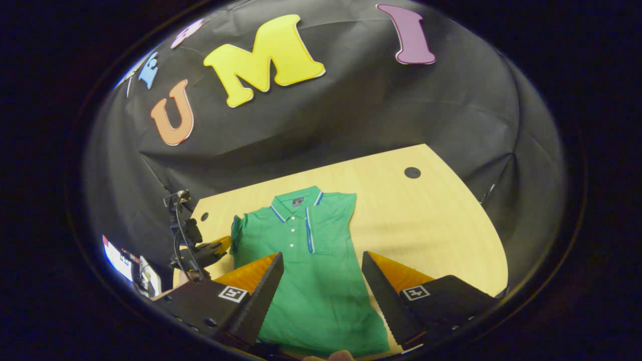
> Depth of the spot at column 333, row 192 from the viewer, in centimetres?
49.0 cm
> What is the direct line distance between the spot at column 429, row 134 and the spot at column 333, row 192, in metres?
0.444 m
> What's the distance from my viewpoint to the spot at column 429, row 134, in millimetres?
480 mm
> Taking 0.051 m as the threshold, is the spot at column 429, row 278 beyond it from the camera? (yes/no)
yes
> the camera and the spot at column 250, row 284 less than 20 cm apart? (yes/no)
yes
